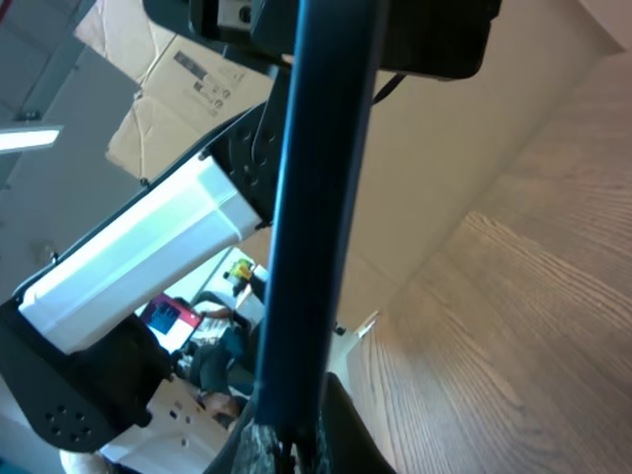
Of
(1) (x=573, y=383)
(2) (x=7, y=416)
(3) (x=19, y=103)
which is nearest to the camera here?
(1) (x=573, y=383)

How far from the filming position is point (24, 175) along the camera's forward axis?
3.376 m

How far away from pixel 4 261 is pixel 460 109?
3902 millimetres

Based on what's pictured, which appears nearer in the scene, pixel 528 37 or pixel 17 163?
pixel 528 37

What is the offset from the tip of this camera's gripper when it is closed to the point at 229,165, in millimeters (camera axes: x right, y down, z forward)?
(-47, -74, 141)

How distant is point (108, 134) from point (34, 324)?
3553mm

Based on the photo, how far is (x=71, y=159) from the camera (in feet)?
11.152

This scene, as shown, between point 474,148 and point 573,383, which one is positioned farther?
point 474,148

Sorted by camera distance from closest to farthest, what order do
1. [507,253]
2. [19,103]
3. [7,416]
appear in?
[507,253] < [19,103] < [7,416]

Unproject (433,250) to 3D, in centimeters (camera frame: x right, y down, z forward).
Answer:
(24.8, 2.9, 89.9)

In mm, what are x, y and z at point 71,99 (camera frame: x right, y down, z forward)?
(-1924, -1085, 3310)

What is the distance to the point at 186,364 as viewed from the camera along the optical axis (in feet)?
6.820

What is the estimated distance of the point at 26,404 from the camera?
1.000 ft

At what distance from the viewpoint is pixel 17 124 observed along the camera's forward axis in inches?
108.52

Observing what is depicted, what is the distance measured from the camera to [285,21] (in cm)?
12.6

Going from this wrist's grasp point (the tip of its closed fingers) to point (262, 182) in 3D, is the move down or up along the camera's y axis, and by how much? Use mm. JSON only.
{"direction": "up", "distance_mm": 64}

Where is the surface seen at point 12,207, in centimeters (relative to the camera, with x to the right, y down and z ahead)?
(-246.1, -24.1, 340.5)

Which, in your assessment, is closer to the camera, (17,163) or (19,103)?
(19,103)

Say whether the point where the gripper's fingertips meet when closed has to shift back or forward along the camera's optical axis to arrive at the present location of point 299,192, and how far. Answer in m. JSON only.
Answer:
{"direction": "back", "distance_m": 0.041}

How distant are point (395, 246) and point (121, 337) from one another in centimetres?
65.1

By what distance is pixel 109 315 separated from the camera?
0.950 feet

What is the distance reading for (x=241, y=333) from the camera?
11.440 ft

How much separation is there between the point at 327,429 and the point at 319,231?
3.2 centimetres

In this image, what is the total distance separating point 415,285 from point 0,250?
3791 millimetres

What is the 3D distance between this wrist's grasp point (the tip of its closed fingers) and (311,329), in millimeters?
42

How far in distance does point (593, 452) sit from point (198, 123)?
77.9cm

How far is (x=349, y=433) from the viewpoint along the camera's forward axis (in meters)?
0.064
